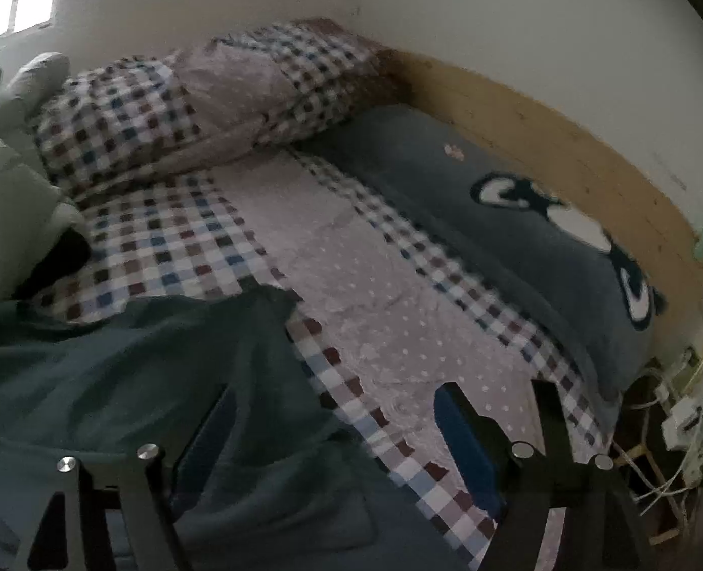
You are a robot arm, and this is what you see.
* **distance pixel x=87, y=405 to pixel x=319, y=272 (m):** 0.360
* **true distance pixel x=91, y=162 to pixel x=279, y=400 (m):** 0.564
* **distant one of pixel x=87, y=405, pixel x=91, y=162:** pixel x=91, y=162
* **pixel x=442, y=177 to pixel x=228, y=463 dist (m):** 0.658
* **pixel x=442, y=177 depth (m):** 0.648
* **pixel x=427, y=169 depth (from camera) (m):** 0.674
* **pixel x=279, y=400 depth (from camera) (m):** 0.286
